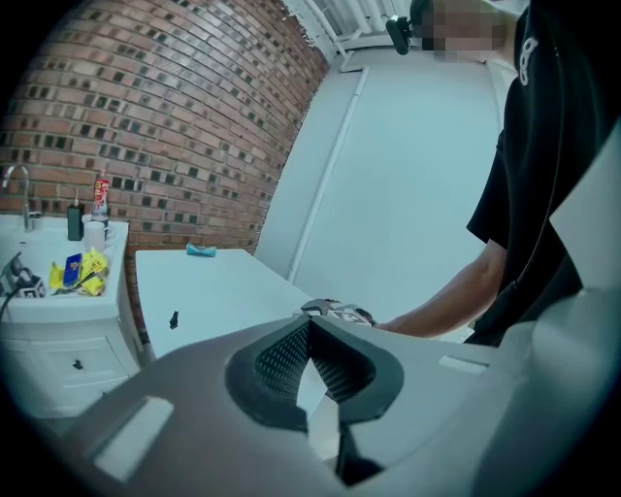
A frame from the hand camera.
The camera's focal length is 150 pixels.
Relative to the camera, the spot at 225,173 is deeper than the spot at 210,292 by 27.8 cm.
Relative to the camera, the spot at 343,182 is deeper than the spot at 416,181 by 18.2 cm.
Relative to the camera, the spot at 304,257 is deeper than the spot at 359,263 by 15.5 cm.
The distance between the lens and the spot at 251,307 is 46.2 cm.
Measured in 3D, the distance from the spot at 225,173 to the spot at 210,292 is 64.7 cm.
